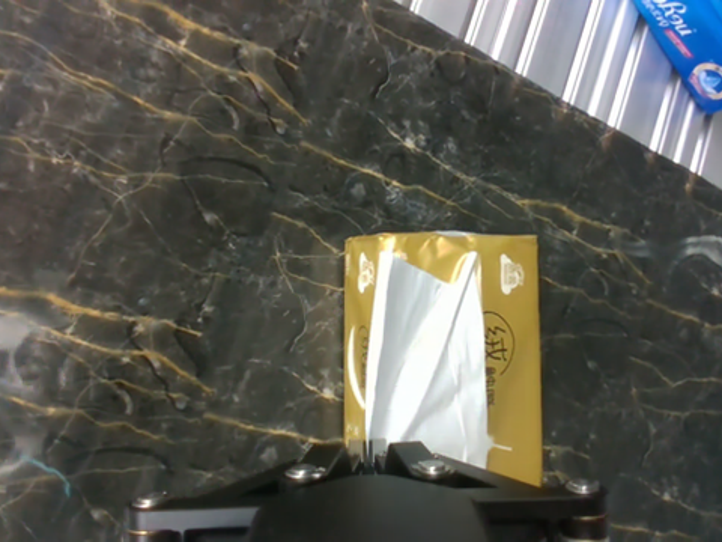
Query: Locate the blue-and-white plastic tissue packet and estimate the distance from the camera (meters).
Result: column 715, row 36, 0.425 m
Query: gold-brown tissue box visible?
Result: yes
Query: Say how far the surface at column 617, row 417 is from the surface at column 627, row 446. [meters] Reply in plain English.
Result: Just about 0.021 m.
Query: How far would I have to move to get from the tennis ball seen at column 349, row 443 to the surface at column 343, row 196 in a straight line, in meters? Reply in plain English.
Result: I can't see the tennis ball here.
